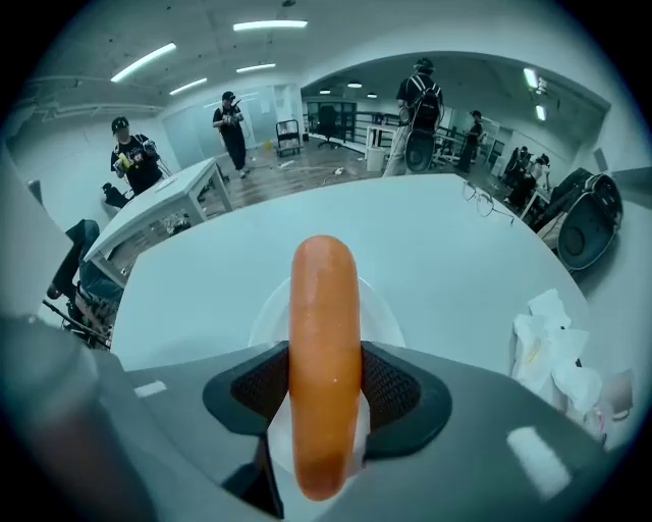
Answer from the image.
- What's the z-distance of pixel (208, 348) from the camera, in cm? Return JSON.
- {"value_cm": 12.9}
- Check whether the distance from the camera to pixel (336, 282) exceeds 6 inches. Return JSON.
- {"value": false}
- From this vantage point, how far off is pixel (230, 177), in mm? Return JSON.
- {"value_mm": 2545}
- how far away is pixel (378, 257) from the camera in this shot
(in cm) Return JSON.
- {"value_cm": 19.3}
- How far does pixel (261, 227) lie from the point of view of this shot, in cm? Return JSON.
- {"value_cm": 24.5}
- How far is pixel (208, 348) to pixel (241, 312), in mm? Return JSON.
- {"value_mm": 55}
